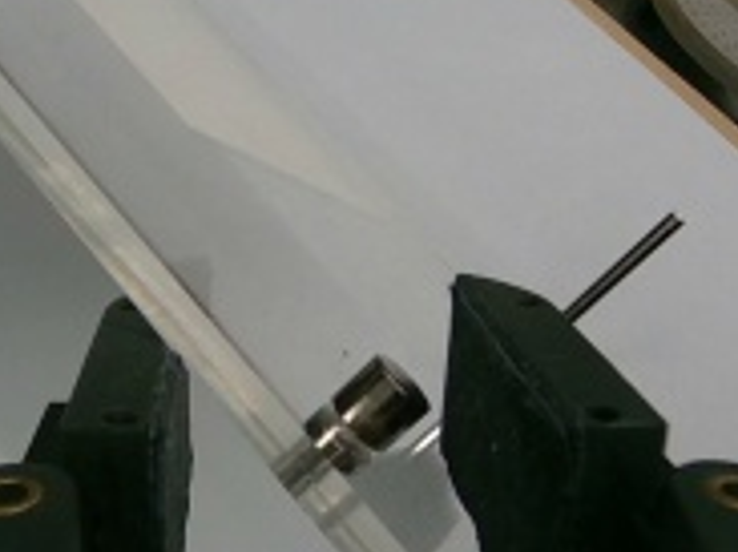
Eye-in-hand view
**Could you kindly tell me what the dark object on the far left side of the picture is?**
A black gripper finger.

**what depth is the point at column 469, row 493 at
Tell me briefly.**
Maybe 9.8 cm.

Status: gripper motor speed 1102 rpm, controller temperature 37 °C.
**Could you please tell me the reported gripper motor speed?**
1102 rpm

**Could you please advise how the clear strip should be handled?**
Gently, avoiding bending or scratching it.

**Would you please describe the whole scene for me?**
Two dark gripper fingers reach in from the lower left and lower right over a pale, smooth surface. Between them, a shiny metal cylindrical piece sits against a long clear strip running diagonally, and a thin metal rod extends behind the right finger. A tan edge and part of a rounded object are visible in the upper right corner.

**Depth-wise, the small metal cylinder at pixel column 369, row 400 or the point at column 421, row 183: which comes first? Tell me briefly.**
the small metal cylinder at pixel column 369, row 400

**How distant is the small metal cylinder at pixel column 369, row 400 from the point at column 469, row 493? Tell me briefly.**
approx 1.6 cm

